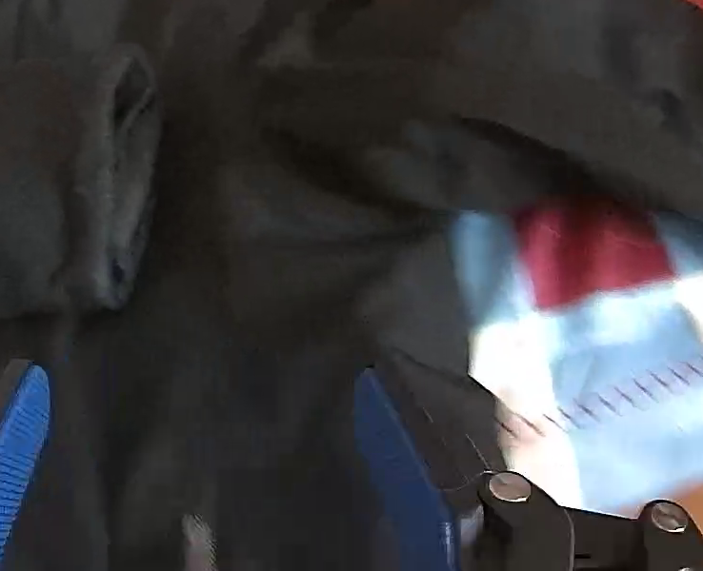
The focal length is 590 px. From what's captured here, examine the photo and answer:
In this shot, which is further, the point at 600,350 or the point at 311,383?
the point at 600,350

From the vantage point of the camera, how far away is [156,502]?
161 millimetres

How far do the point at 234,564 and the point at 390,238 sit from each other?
118mm

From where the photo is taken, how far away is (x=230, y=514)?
159mm

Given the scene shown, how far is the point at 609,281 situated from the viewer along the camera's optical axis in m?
0.22

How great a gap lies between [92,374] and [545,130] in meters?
0.17

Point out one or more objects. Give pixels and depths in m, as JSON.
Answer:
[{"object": "bedspread", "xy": [678, 346], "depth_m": 0.202}, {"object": "cuff", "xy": [130, 166], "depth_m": 0.217}]

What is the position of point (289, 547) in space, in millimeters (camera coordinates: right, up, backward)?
(-14, -74, -153)

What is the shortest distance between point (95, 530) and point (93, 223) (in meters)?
0.11

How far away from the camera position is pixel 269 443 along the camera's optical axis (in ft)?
0.56

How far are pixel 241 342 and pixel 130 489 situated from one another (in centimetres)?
5.9

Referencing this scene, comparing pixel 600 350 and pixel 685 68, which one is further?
pixel 685 68

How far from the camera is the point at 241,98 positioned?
231mm

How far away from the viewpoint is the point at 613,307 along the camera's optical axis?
213 millimetres

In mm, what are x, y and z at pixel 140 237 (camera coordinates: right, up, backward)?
(-79, 18, -210)

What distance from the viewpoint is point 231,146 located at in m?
0.22

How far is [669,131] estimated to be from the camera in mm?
189

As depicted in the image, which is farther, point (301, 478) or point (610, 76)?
point (610, 76)
